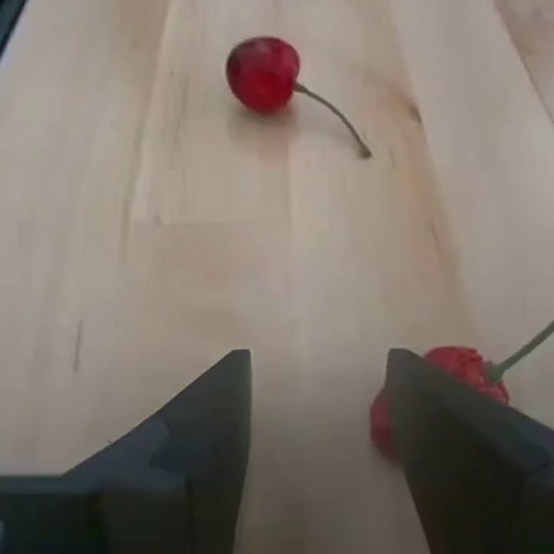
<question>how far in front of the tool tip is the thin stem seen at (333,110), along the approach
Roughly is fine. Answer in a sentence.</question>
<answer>Along where the gripper points, the separation between its tips and the thin stem seen at (333,110) is 8 centimetres.</answer>
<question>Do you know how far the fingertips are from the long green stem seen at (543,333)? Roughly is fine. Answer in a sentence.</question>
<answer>Measured at the fingertips, my distance to the long green stem seen at (543,333) is 6 centimetres.</answer>
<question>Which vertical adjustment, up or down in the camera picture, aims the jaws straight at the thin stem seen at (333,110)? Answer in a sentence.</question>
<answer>Seen from the hand camera, aiming at the thin stem seen at (333,110) calls for a shift up.</answer>
